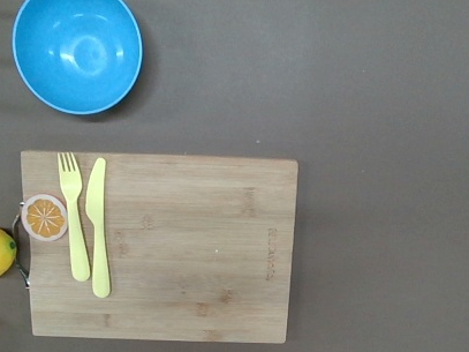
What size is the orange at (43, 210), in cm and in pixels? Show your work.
Real size ≈ 5.7 cm
Opposite edges: (43, 194), (43, 240)
Size in the image = 240 - 194 = 46 px
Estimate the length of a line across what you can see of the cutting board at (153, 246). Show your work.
Real size ≈ 32.2 cm
Opposite edges: (30, 242), (291, 252)
Size in the image = √((291 - 30)² + (252 - 242)²) = 261 px
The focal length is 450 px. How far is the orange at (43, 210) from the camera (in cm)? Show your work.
Distance = focal length × real size / size in the image = 450 × 5.7 / 46 = 55.8 cm
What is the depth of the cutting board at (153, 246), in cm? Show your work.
Distance = focal length × real size / size in the image = 450 × 32.2 / 261 = 55.5 cm
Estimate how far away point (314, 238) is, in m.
0.563
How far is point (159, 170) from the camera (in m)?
0.532
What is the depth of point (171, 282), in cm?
56.2
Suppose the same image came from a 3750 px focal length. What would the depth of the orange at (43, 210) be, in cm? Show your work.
Distance = focal length × real size / size in the image = 3750 × 5.7 / 46 = 464.7 cm
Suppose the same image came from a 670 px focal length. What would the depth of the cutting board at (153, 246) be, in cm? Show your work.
Distance = focal length × real size / size in the image = 670 × 32.2 / 261 = 82.7 cm
